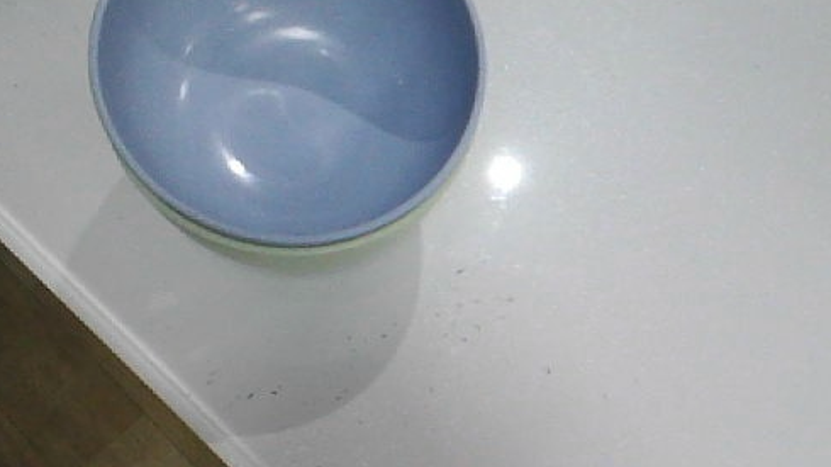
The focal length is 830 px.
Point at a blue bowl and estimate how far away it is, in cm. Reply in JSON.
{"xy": [289, 70], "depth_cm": 34.9}
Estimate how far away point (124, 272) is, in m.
0.336
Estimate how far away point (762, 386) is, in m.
0.333
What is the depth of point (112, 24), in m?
0.292
